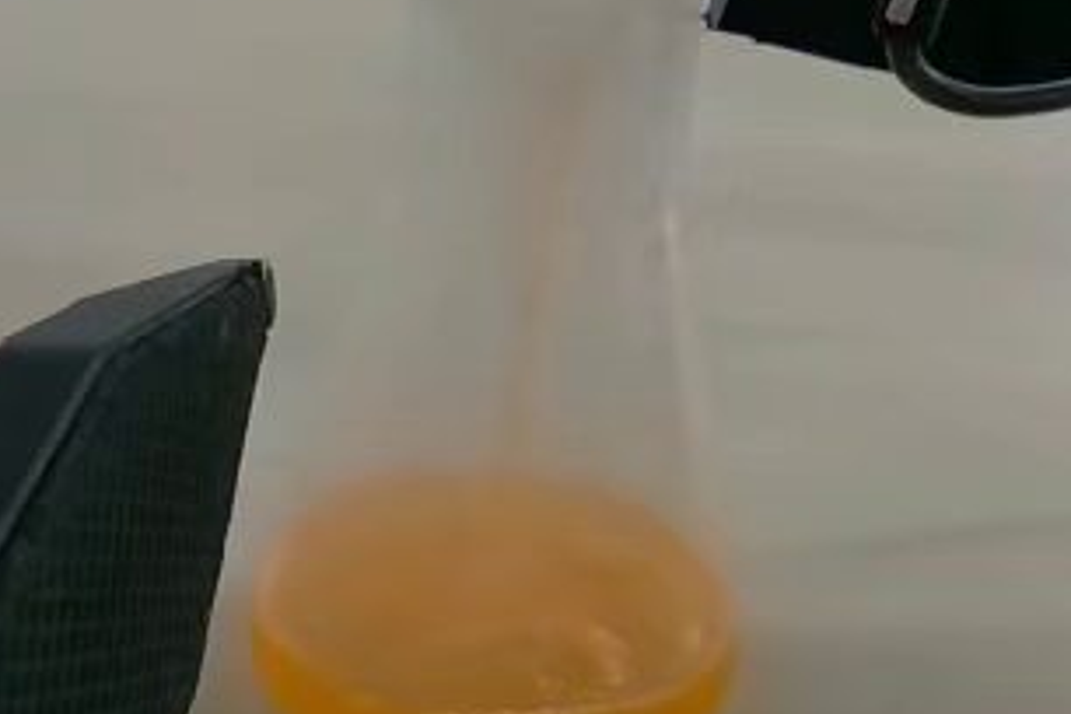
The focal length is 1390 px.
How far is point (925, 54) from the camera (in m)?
0.24
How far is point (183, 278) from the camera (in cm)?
10.1
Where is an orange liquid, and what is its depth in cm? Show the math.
Location: (568, 677)
Endpoints: (252, 631), (732, 647)
Size in the image = sqrt((732 - 252)^2 + (647 - 631)^2) = 480 px
Actual size ≈ 8.5 cm
Distance from the camera = focal length * actual size / size in the image = 1390 * 8.5 / 480 = 24.6 cm
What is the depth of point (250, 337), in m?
0.10
